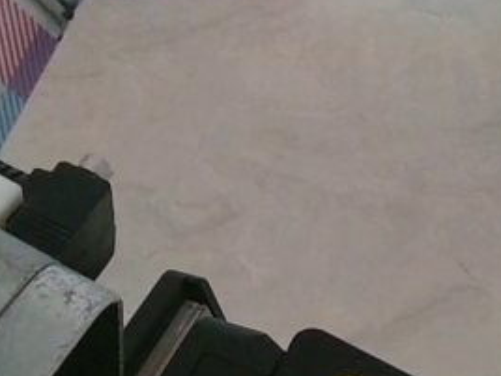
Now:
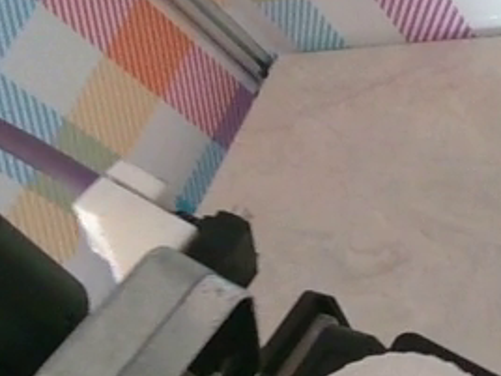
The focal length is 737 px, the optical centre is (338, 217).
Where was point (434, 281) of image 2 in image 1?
[271, 234]
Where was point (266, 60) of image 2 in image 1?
[70, 0]
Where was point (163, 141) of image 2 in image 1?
out of view
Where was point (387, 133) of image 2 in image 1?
[214, 79]
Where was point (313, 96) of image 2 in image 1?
[127, 39]
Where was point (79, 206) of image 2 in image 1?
moved
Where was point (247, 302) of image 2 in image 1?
moved
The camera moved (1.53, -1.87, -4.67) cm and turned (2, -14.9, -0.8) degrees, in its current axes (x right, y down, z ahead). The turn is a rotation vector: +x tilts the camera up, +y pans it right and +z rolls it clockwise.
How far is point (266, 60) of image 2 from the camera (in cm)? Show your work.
Same point in image 1: (70, 0)
Lens distortion: small
Without the rotation = (70, 0) rotated by (-2, 14.9, 0.8) degrees = (277, 37)
Shift in y = 37 - 60 = -23 px
Pixels from centre = 37 - 217 = -180 px
Depth = (focal length * move down - pixels from centre * move ahead) / shift = (737 * (-1.87) - (-180) * (-4.67)) / (-23) = (-1378.19 - 840.6) / (-23) = -2218.79 / (-23) = 96.5 cm
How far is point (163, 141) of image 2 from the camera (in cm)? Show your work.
Same point in image 1: out of view, so can't triangulate
Depth: about 89.4 cm
